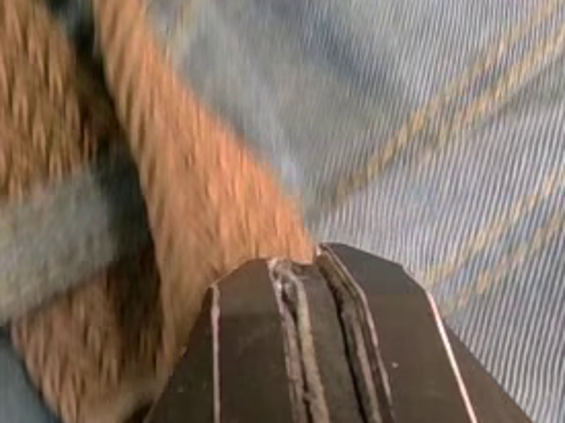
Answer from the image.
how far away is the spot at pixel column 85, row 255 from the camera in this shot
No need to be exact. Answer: Roughly 11cm from the viewpoint.
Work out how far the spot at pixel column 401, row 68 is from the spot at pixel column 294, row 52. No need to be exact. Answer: Around 2cm, point to point.
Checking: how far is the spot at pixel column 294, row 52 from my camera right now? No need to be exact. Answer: Depth: 18cm.
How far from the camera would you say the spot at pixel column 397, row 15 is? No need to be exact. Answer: Roughly 19cm from the viewpoint.
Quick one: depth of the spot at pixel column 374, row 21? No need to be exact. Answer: 19cm.
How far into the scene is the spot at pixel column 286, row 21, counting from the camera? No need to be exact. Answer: I'd estimate 18cm.
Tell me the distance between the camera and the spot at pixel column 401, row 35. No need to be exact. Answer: I'd say 18cm.
